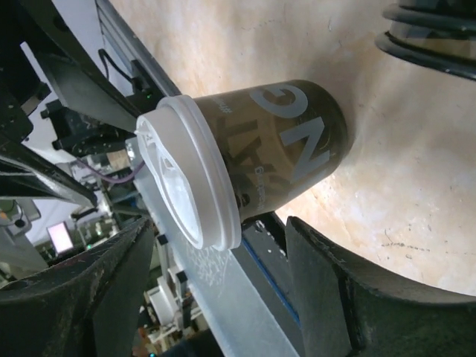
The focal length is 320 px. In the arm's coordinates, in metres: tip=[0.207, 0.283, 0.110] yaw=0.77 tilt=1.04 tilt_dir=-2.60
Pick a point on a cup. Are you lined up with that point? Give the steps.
Cup: pixel (239, 146)
Going straight down, the gripper lands at: (220, 224)
Error right in the picture ≈ -0.014 m (measured parallel to the ground, though from here the point appears right of the landing spot)
Error up in the picture ≈ 0.029 m
Picture right, in the arm's axes = (cos(yaw), sin(yaw)) = (cos(0.77), sin(0.77)) = (0.718, 0.696)
Picture up, in the arm's axes = (-sin(yaw), cos(yaw)) = (-0.696, 0.718)
Move = error right × picture right + error up × picture up = -0.014 × (0.718, 0.696) + 0.029 × (-0.696, 0.718) = (-0.030, 0.011) m
Target = tip + move = (0.207, 0.283) + (-0.030, 0.011) = (0.177, 0.294) m
Length of the move = √((-0.030)² + 0.011²) = 0.032 m
Lined up (within 0.02 m)? 0.032 ≥ 0.02, so no
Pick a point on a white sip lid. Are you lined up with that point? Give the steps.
White sip lid: pixel (180, 154)
Going straight down, the gripper lands at: (220, 224)
Error right in the picture ≈ -0.020 m
Error up in the picture ≈ 0.032 m
Picture right, in the arm's axes = (cos(yaw), sin(yaw)) = (cos(0.77), sin(0.77)) = (0.718, 0.696)
Picture up, in the arm's axes = (-sin(yaw), cos(yaw)) = (-0.696, 0.718)
Move = error right × picture right + error up × picture up = -0.020 × (0.718, 0.696) + 0.032 × (-0.696, 0.718) = (-0.037, 0.009) m
Target = tip + move = (0.207, 0.283) + (-0.037, 0.009) = (0.170, 0.292) m
Length of the move = √((-0.037)² + 0.009²) = 0.038 m
Lined up (within 0.02 m)? 0.038 ≥ 0.02, so no
